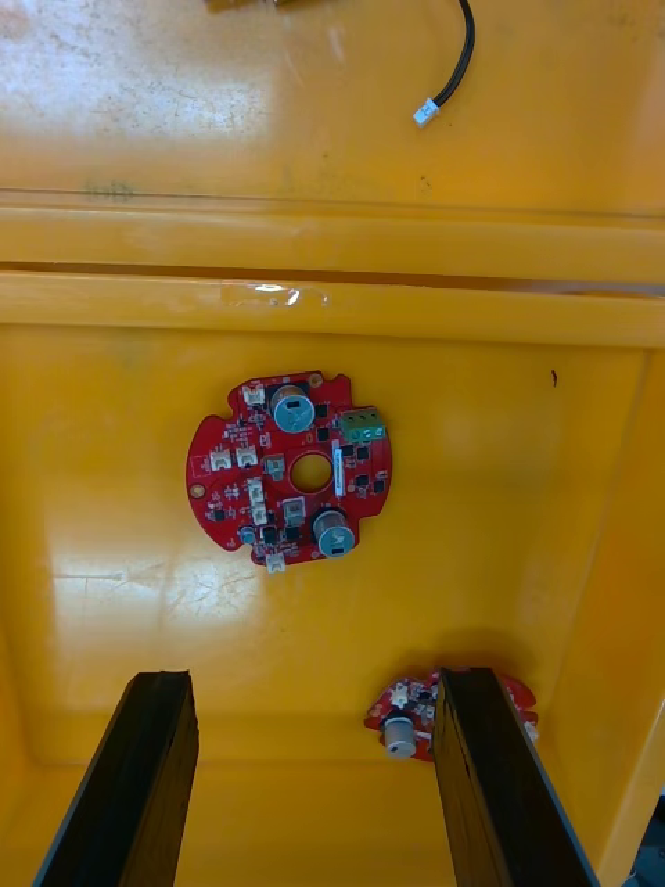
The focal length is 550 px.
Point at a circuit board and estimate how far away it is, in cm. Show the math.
Location: (241, 478)
Edge pixels: (189, 494), (388, 445)
Apparent span = √((388 − 189)² + (494 − 445)²) = 205 px
Physical span ≈ 9.1 cm
Depth = focal length × physical span / apparent span = 550 × 9.1 / 205 = 24.4 cm
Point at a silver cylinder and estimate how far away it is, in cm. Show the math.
Location: (401, 740)
Edge pixels: (384, 738), (413, 738)
Apparent span = 413 − 384 = 29 px
Physical span ≈ 1.6 cm
Depth = focal length × physical span / apparent span = 550 × 1.6 / 29 = 30.3 cm
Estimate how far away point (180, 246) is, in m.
0.152
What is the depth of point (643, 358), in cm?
23.8
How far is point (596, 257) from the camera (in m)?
0.157
